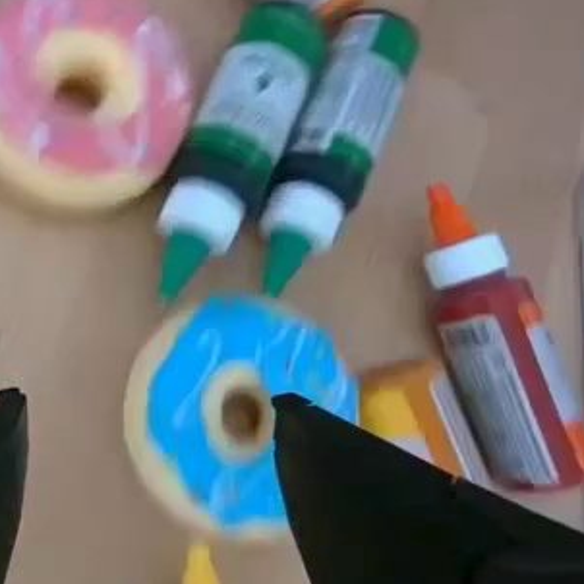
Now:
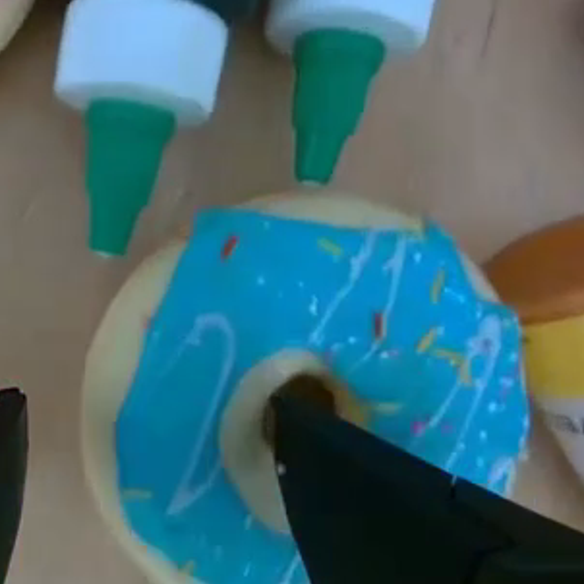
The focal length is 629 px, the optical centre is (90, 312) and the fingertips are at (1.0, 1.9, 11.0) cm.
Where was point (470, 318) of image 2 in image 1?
[333, 373]
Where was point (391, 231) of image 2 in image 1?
[301, 323]
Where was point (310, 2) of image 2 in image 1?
[282, 216]
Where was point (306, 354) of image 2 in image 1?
[252, 368]
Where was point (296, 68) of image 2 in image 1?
[270, 246]
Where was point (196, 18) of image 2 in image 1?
[229, 206]
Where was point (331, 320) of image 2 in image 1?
[266, 353]
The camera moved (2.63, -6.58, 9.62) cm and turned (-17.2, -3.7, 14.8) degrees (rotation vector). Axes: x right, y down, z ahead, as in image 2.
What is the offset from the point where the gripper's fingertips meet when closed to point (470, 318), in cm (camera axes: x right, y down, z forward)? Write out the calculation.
In image 1: (333, 373)
Lens distortion: small
With the camera's turn undone = (333, 373) rotated by (17.2, 3.7, -14.8) degrees = (372, 109)
Disparity in y = 109 − 318 = -209 px
Pixels from centre = 109 − 312 = -203 px
Depth = (focal length × move down − pixels from centre × move ahead) ÷ disparity = (629 × (-6.58) − (-203) × 9.62) ÷ (-209) = (-4138.82 − (-1952.86)) ÷ (-209) = -2185.96 ÷ (-209) = 10.5 cm
Right of the camera = (x − centre x) × depth ÷ focal length = (470 − 90) × 10.5 ÷ 629 = 6.3 cm
Down from the camera = (y − centre y) × depth ÷ focal length = (318 − 312) × 10.5 ÷ 629 = 0.1 cm
Offset = (right, down, depth) − fingertips = (6.3, 0.1, 10.5) − (1.0, 1.9, 11.0) = (5.3, -1.8, -0.5) cm
Between the fingers? no
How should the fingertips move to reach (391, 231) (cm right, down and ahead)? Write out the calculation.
In image 1: (301, 323)
Lens distortion: small
With the camera's turn undone = (301, 323) rotated by (17.2, 3.7, -14.8) degrees = (330, 63)
Disparity in y = 63 − 231 = -168 px
Pixels from centre = 63 − 312 = -249 px
Depth = (focal length × move down − pixels from centre × move ahead) ÷ disparity = (629 × (-6.58) − (-249) × 9.62) ÷ (-168) = (-4138.82 − (-2395.38)) ÷ (-168) = -1743.44 ÷ (-168) = 10.4 cm
Right of the camera = (x − centre x) × depth ÷ focal length = (391 − 90) × 10.4 ÷ 629 = 5.0 cm
Down from the camera = (y − centre y) × depth ÷ focal length = (231 − 312) × 10.4 ÷ 629 = -1.3 cm
Offset = (right, down, depth) − fingertips = (5.0, -1.3, 10.4) − (1.0, 1.9, 11.0) = (4.0, -3.2, -0.6) cm
Between the fingers? no
